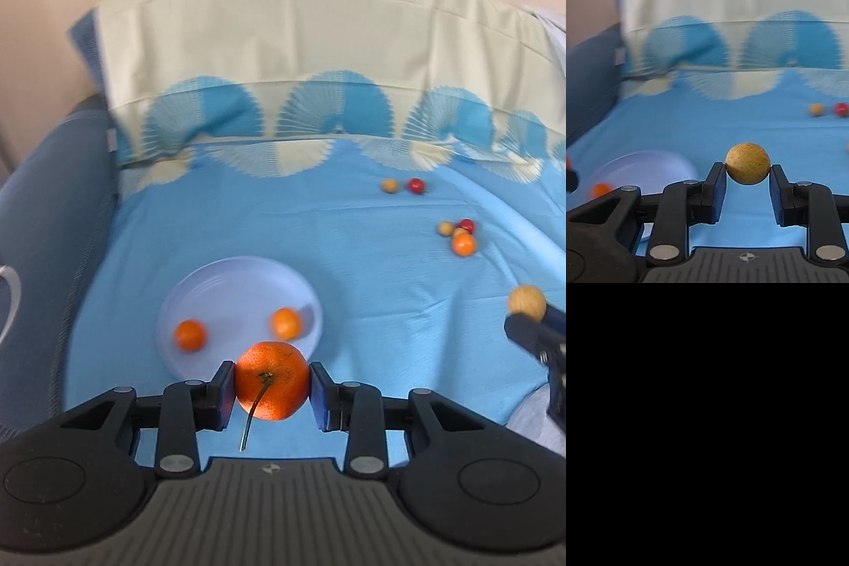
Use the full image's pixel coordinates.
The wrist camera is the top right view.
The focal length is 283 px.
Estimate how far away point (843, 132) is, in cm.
51.3
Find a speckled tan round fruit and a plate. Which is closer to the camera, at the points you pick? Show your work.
Speckled tan round fruit: at (748, 163), depth ≈ 13.2 cm
Plate: at (654, 165), depth ≈ 47.1 cm
Compare the depths: 13.2 < 47.1
Closer: speckled tan round fruit
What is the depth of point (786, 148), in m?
0.496
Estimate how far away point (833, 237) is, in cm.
6.4
